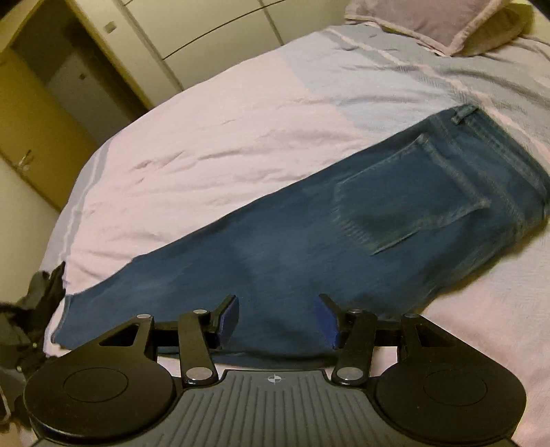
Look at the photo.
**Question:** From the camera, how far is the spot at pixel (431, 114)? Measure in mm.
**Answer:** 335

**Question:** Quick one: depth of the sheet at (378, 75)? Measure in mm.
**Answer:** 456

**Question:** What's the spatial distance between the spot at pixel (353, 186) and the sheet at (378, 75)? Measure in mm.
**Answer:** 370

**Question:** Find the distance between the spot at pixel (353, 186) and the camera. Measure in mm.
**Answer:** 322

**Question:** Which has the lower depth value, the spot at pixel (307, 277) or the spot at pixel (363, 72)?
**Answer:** spot at pixel (307, 277)

